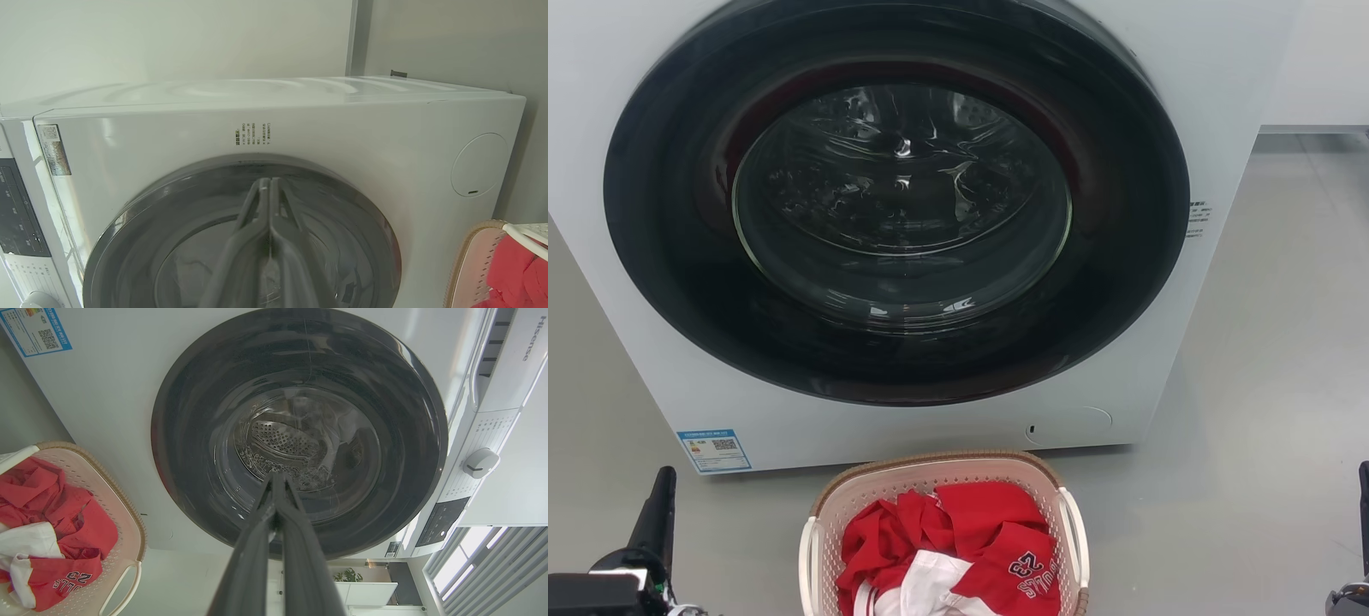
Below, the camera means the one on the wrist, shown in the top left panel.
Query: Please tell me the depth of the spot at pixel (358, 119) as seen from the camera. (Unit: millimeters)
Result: 402 mm
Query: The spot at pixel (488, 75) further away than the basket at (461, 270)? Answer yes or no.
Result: Yes
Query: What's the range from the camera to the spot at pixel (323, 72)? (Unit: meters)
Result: 0.956 m
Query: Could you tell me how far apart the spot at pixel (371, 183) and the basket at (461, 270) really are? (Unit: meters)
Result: 0.194 m
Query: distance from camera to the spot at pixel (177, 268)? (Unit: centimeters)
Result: 44.2 cm
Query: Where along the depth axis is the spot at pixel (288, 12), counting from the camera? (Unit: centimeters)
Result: 89.3 cm
